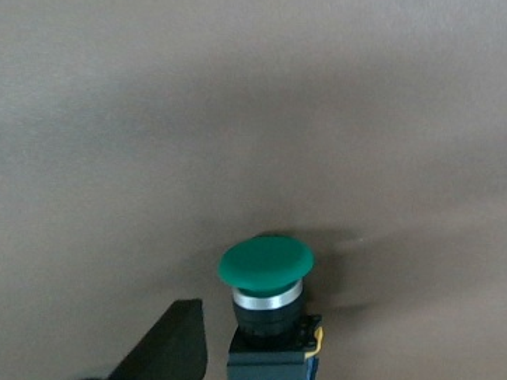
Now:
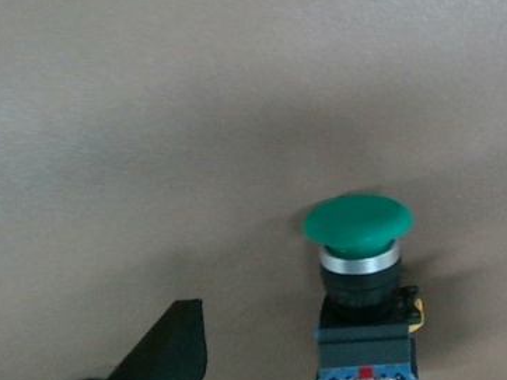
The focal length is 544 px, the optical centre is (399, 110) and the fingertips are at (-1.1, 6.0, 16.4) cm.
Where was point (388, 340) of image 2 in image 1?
[287, 364]
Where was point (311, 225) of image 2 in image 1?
[224, 266]
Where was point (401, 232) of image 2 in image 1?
[302, 273]
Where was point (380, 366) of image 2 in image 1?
out of view
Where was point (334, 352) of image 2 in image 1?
[241, 373]
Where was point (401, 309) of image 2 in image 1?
[302, 336]
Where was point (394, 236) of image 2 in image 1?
[297, 277]
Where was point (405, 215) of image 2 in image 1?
[307, 257]
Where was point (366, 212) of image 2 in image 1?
[273, 255]
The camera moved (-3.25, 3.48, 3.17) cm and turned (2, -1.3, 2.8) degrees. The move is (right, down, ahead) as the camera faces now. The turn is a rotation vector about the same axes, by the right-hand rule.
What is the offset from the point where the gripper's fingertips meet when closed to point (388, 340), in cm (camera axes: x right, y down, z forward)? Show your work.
Same point in image 1: (287, 364)
Lens distortion: small
With the camera's turn undone = (287, 364) rotated by (-2, 1.3, -2.8) degrees = (311, 391)
Parallax in x = 311 - 388 = -77 px
Pixels from centre = 311 - 399 = -88 px
Depth = (focal length * move right - pixels from centre * move ahead) / parallax = (544 * (-3.25) - (-88) * 3.17) / (-77) = (-1768 - (-278.96)) / (-77) = -1489.04 / (-77) = 19.3 cm
Right of the camera = (x - centre x) * depth / focal length = (388 - 399) * 19.3 / 544 = -0.4 cm
Down from the camera = (y - centre y) * depth / focal length = (340 - 110) * 19.3 / 544 = 8.2 cm
Offset = (right, down, depth) - fingertips = (-0.4, 8.2, 19.3) - (-1.1, 6.0, 16.4) = (0.7, 2.2, 2.9) cm
Between the fingers? no
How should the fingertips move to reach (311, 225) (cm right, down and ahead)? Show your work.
Same point in image 1: (224, 266)
Lens distortion: small
With the camera's turn undone = (224, 266) rotated by (-2, 1.3, -2.8) degrees = (244, 294)
Parallax in y = 294 - 225 = 69 px
Pixels from centre = 294 - 110 = 184 px
Depth = (focal length * move down - pixels from centre * move ahead) / parallax = (544 * 3.48 - 184 * 3.17) / 69 = (1893.12 - 583.28) / 69 = 1309.84 / 69 = 19.0 cm
Right of the camera = (x - centre x) * depth / focal length = (311 - 399) * 19.0 / 544 = -3.1 cm
Down from the camera = (y - centre y) * depth / focal length = (225 - 110) * 19.0 / 544 = 4.0 cm
Offset = (right, down, depth) - fingertips = (-3.1, 4.0, 19.0) - (-1.1, 6.0, 16.4) = (-2.0, -2.0, 2.6) cm
Between the fingers? no
